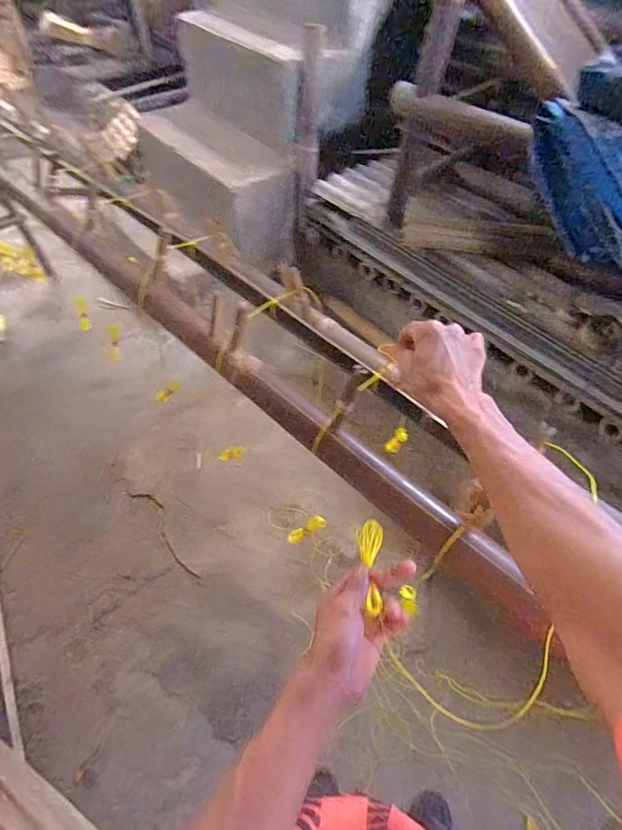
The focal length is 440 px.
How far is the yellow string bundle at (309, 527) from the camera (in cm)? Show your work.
Opposite edges: (287, 540), (324, 518)
Actual span ≈ 7.2 cm
Span in the image = √((324 − 287)² + (540 − 518)²) = 43 px
Distance = focal length × actual span ÷ span in the image = 440 × 7.2 ÷ 43 = 73.7 cm
